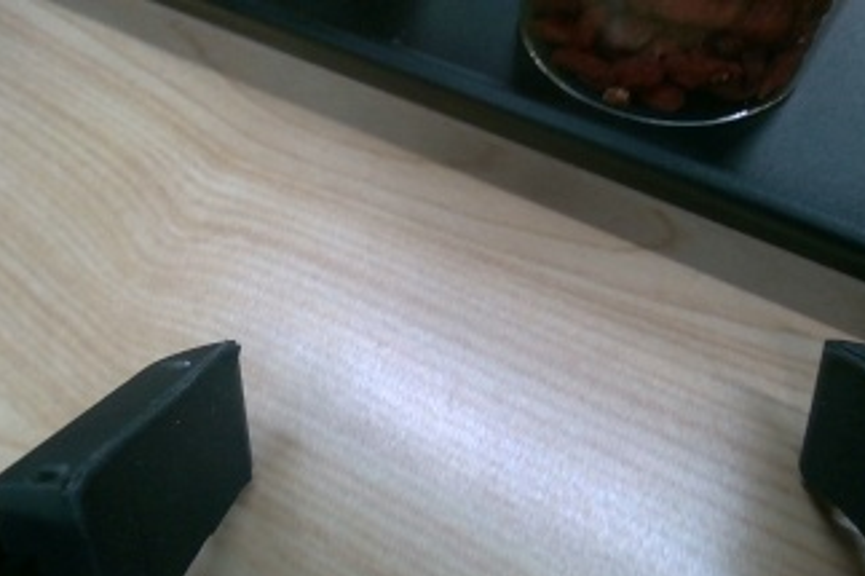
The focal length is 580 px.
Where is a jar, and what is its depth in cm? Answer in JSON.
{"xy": [668, 60], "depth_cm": 10.7}
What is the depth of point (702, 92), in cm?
11.2
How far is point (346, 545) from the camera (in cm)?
9.1
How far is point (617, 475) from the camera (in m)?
0.10
